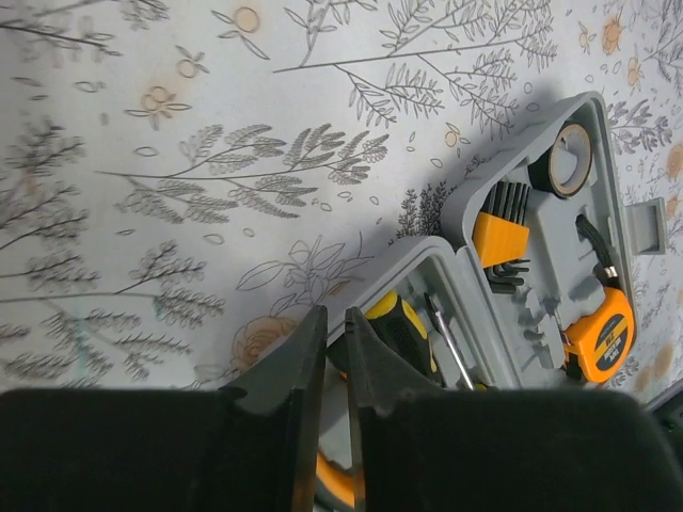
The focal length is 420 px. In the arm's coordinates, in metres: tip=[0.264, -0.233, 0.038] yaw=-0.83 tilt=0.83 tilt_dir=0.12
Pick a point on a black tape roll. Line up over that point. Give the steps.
Black tape roll: pixel (549, 173)
Going straight down, the gripper lands at: (296, 292)
Offset right in the picture ~ 0.139 m
Offset up in the picture ~ 0.048 m
Picture right, in the arm's axes = (cos(yaw), sin(yaw)) = (cos(-0.83), sin(-0.83)) = (0.675, -0.738)
Picture up, in the arm's axes = (-sin(yaw), cos(yaw)) = (0.738, 0.675)
Move = offset right * picture right + offset up * picture up = 0.139 * (0.675, -0.738) + 0.048 * (0.738, 0.675) = (0.129, -0.070) m
Target = tip + move = (0.264, -0.233) + (0.129, -0.070) = (0.393, -0.303) m
Distance to move = sqrt(0.129**2 + (-0.070)**2) = 0.147 m
Lined up to begin with (within 0.02 m)? 0.147 >= 0.02, so no
